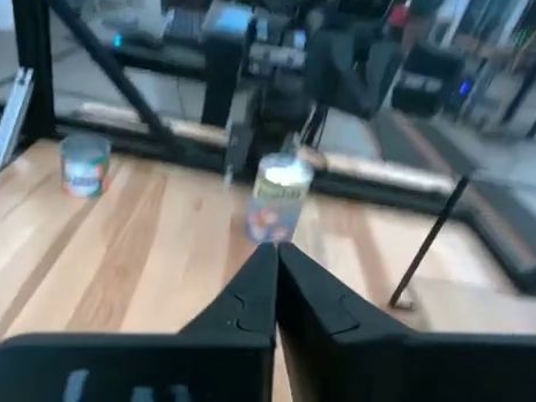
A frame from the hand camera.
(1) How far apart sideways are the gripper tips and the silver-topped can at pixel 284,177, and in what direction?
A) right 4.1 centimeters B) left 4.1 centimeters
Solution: A)
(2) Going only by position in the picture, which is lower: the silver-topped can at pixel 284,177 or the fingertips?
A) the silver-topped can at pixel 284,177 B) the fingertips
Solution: B)
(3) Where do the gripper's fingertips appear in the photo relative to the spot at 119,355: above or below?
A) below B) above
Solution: B)
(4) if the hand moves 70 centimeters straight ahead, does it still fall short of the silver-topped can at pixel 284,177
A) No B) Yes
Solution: A)
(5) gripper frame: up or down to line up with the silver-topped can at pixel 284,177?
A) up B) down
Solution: B)
